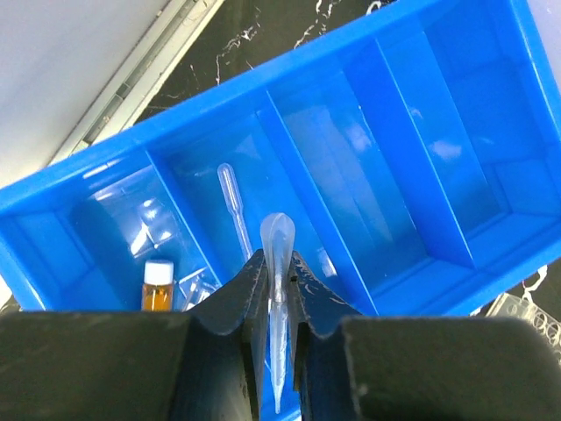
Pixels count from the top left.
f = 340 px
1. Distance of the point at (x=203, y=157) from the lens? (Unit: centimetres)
26.3 centimetres.
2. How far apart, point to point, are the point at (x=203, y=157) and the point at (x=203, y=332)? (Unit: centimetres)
23.3 centimetres.
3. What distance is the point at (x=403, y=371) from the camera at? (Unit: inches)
1.3 inches.
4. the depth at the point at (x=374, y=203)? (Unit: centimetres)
29.1 centimetres.
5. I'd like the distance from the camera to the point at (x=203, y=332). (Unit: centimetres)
4.3 centimetres.
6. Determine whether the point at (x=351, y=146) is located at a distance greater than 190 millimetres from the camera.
Yes.
